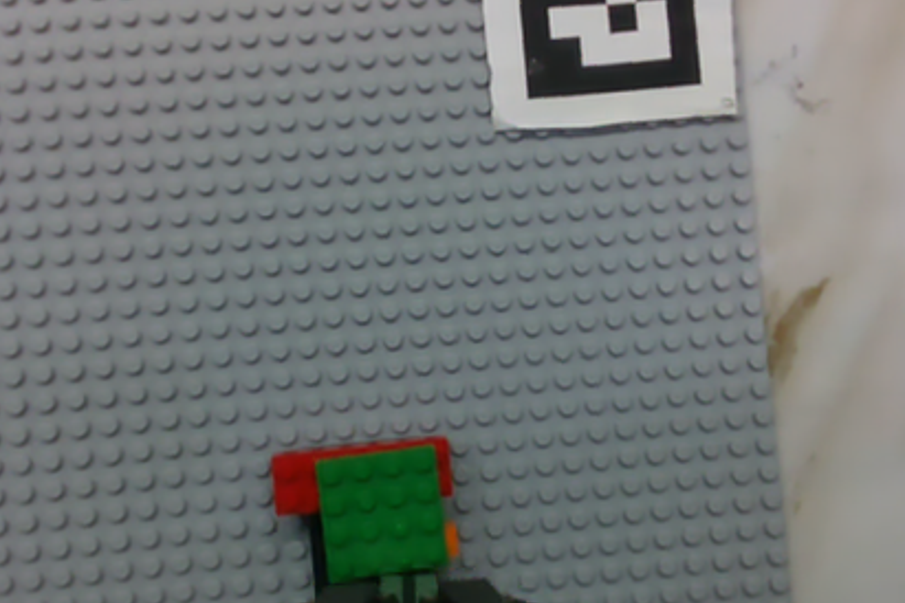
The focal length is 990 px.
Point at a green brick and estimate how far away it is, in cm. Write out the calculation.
Location: (379, 487)
Edges: (321, 522), (441, 505)
Apparent size = √((441 - 321)² + (522 - 505)²) = 121 px
Real size ≈ 3.2 cm
Distance = focal length · real size / apparent size = 990 · 3.2 / 121 = 26.2 cm
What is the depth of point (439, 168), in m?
0.282
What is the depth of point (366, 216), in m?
0.280
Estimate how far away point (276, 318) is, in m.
0.277
